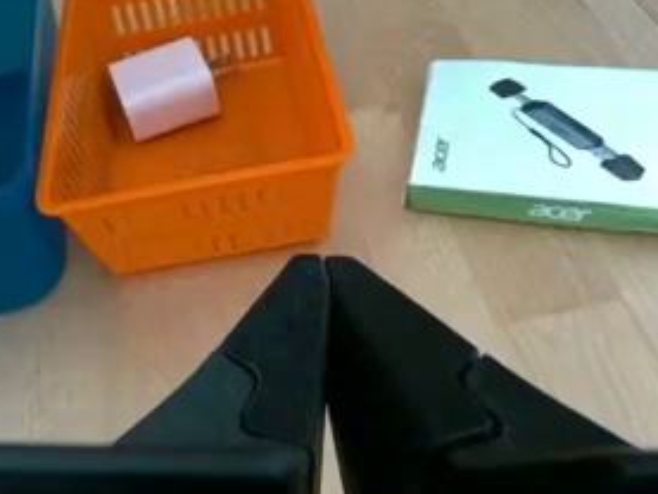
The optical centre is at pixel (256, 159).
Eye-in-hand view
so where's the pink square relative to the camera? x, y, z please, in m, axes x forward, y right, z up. [0.354, -0.043, 0.035]
